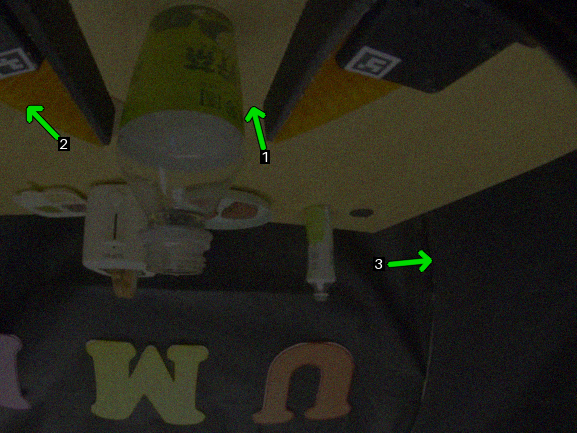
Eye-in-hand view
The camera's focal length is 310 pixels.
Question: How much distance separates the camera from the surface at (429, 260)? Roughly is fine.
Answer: about 92 centimeters

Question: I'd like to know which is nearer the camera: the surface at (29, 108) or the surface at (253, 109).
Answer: the surface at (29, 108)

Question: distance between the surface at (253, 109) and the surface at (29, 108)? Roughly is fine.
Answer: about 24 centimeters

